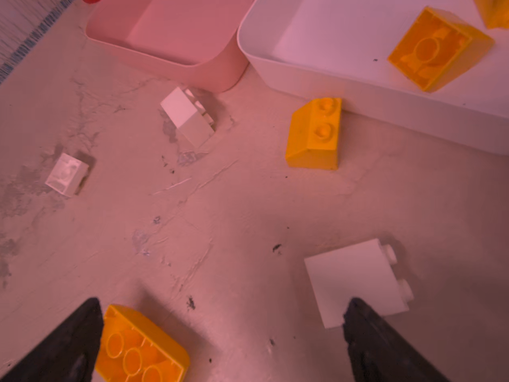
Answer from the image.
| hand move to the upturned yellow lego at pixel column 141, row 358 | 5 cm left, 7 cm down, 3 cm forward |
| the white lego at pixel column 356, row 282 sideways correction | 7 cm right |
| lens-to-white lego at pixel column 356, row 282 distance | 13 cm |
